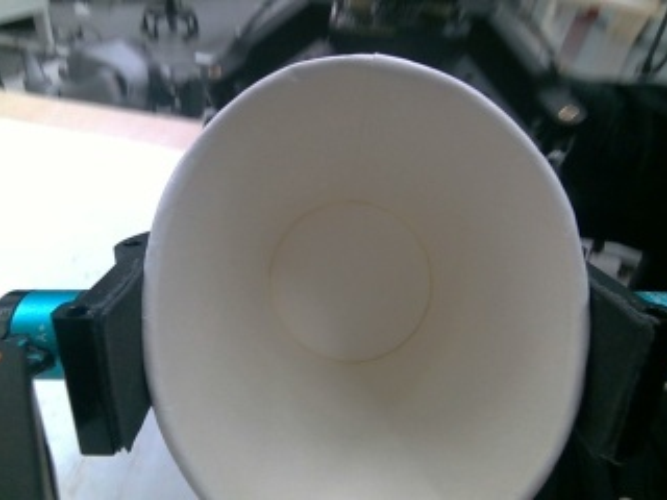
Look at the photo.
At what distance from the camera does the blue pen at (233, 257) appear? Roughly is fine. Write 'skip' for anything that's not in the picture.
skip
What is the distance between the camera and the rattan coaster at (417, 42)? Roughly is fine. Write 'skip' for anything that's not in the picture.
skip
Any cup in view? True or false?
true
